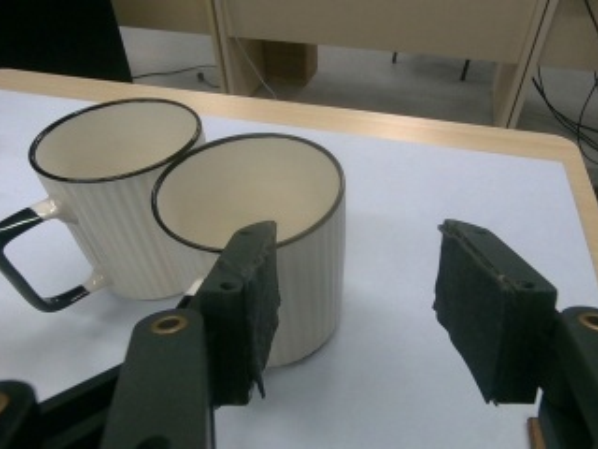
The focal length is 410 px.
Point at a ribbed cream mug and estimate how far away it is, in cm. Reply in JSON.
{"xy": [101, 154], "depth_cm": 24.8}
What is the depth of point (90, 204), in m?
0.193
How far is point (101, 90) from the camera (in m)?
0.541
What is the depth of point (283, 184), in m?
0.225
